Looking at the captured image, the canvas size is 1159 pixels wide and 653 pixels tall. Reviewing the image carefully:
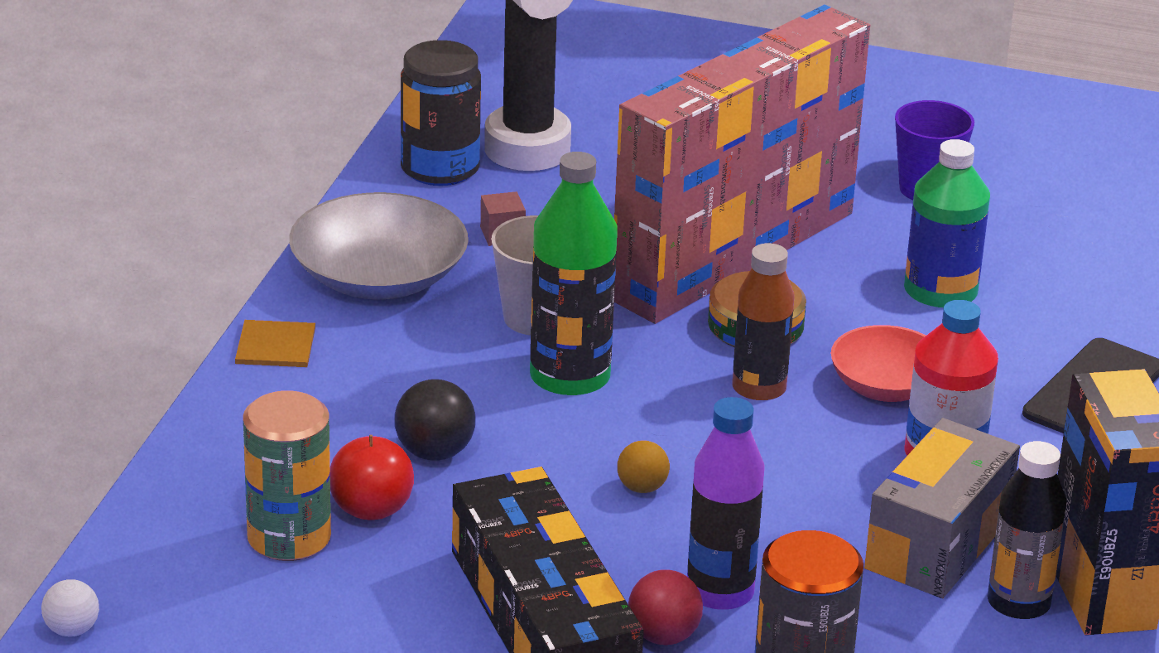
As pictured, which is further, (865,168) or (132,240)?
(132,240)

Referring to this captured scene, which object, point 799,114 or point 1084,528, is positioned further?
point 799,114

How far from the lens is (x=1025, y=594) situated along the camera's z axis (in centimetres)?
228.9

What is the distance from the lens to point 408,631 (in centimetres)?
226.4

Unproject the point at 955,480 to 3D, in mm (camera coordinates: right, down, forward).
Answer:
(294, 120, 2325)

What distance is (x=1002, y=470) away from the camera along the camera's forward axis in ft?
7.707

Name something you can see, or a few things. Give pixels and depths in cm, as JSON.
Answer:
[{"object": "cup", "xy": [926, 137], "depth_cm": 277.7}]

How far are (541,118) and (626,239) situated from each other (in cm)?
26.4

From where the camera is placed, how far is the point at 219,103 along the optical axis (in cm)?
459.4

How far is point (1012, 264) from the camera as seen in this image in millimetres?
2738

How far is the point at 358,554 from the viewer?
7.684 ft

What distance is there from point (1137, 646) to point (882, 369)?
40.1 cm

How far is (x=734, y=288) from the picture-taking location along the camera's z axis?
2622mm

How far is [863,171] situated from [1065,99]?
26.7 cm

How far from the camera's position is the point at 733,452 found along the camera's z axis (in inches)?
87.78

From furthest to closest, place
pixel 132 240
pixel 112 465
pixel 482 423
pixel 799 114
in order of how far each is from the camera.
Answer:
1. pixel 132 240
2. pixel 112 465
3. pixel 799 114
4. pixel 482 423

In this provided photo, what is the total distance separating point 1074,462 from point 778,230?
1.698 ft

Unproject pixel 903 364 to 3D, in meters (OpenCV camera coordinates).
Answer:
(0.281, 0.033, 2.583)
